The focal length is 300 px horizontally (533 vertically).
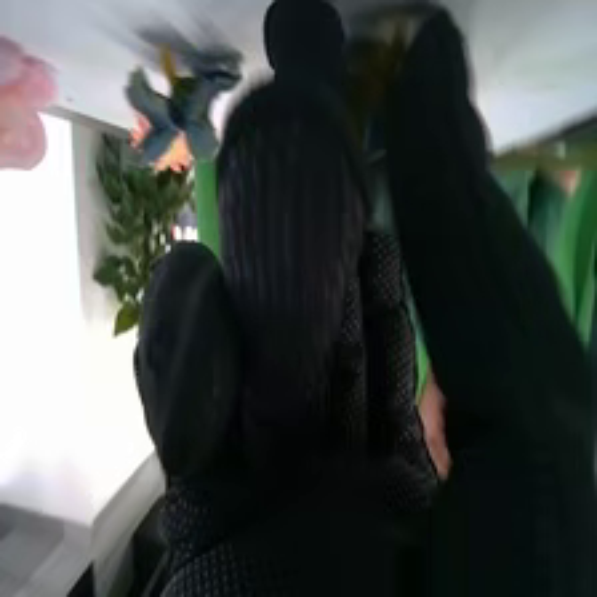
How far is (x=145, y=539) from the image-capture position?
362.9cm

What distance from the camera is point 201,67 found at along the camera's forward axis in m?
0.116

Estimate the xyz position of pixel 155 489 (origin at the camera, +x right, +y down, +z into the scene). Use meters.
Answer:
(-1.935, 1.438, 3.971)

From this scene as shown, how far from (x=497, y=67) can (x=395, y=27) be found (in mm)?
54

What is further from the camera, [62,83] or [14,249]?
[14,249]

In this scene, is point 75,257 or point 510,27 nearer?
point 510,27

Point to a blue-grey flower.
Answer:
[198,118]

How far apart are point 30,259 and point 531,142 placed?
9.907 feet

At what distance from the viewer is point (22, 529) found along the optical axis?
287.4 cm

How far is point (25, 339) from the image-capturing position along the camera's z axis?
2393 millimetres

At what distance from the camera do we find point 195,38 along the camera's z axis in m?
0.100

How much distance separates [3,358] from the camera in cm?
242.6

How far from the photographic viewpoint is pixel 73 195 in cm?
218.5

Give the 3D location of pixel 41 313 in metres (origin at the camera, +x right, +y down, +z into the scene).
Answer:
(-2.052, 0.073, 2.350)

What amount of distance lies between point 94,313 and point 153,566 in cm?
208.6

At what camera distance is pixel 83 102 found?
0.157m

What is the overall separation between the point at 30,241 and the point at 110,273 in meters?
0.528

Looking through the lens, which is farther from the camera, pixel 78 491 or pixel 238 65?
pixel 78 491
